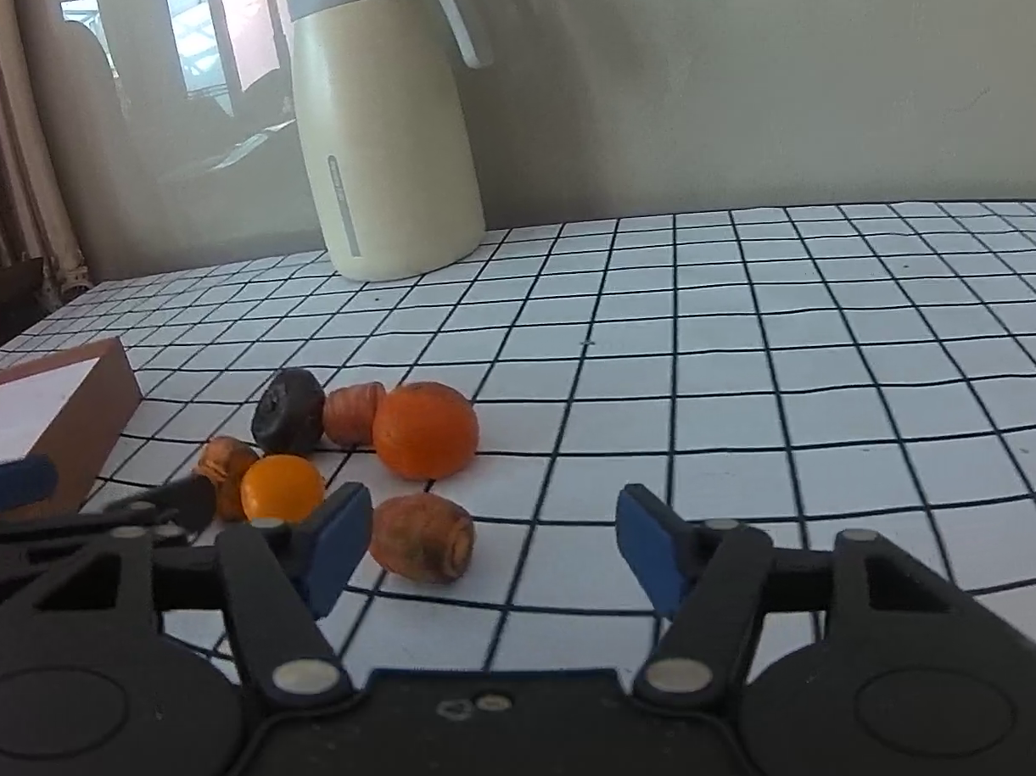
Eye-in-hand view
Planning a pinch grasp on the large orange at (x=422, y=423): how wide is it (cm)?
To fit around the large orange at (x=422, y=423), the fingers should spread 4.3 centimeters.
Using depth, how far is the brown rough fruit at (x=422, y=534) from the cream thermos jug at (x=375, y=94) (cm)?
The estimated distance from the cream thermos jug at (x=375, y=94) to the brown rough fruit at (x=422, y=534) is 34.5 centimeters.
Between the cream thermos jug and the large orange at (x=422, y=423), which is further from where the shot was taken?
Checking the large orange at (x=422, y=423) against the cream thermos jug, the farther from the camera turns out to be the cream thermos jug.
